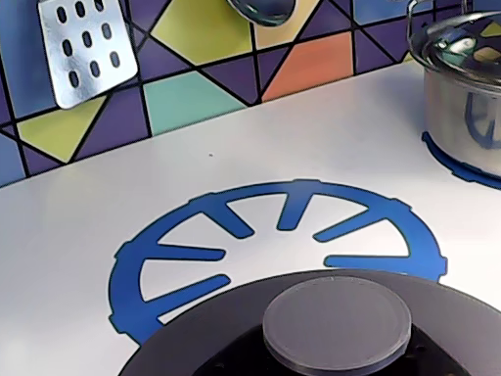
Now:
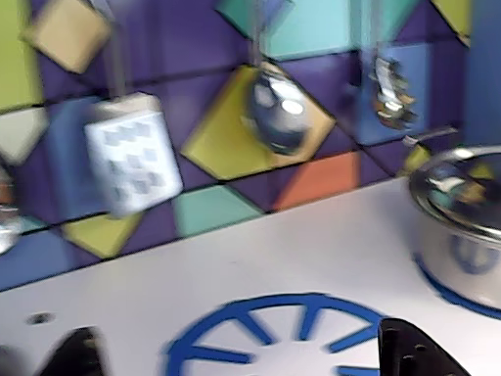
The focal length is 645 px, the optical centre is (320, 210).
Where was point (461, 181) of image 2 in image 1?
[474, 42]
